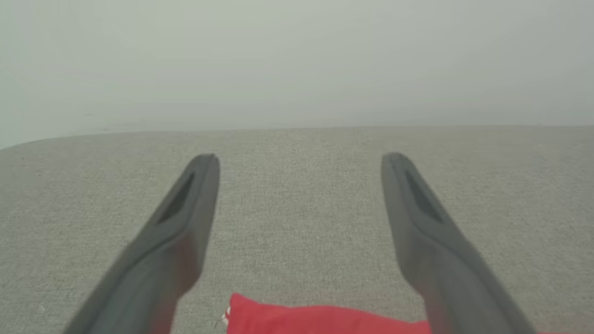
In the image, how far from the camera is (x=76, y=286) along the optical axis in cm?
29.4

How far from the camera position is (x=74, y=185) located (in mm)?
403

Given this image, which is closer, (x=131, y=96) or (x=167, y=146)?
(x=167, y=146)

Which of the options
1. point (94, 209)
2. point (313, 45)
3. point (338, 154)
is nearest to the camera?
point (94, 209)

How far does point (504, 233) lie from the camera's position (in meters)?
0.32

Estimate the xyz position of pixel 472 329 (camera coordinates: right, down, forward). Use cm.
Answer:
(2.6, 2.4, 6.3)

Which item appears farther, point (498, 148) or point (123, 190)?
point (498, 148)

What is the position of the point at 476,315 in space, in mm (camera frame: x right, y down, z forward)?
(28, 23, 64)

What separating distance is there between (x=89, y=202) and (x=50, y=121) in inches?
17.57

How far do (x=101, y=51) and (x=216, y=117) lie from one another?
0.677 feet

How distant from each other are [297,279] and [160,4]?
0.49 m

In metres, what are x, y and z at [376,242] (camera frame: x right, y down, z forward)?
(0.061, 0.058, 0.318)

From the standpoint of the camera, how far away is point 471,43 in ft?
2.07

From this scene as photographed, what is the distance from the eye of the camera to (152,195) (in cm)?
37.7

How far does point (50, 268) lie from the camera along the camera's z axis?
1.015 feet

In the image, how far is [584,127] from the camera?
0.48m

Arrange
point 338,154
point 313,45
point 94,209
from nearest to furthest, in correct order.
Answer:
point 94,209 → point 338,154 → point 313,45

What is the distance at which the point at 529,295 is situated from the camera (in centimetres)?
27.3

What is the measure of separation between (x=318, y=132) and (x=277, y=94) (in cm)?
21.9

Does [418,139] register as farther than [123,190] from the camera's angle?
Yes

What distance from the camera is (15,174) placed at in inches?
17.05

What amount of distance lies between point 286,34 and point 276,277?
0.44 metres

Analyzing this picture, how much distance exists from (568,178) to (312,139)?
0.26 meters
